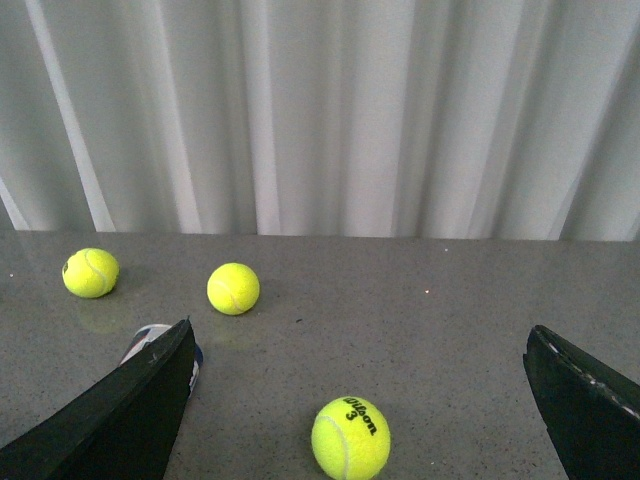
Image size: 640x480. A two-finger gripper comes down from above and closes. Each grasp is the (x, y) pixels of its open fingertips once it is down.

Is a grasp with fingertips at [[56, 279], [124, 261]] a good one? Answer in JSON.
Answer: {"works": true}

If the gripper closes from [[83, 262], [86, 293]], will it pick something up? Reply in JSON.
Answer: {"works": true}

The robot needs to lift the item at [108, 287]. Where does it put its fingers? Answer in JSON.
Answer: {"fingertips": [[62, 287], [119, 259]]}

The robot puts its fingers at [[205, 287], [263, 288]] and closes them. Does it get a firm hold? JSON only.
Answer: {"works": true}

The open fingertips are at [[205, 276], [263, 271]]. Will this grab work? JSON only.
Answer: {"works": false, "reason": "misses"}

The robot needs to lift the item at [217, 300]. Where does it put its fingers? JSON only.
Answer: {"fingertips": [[202, 292], [264, 287]]}

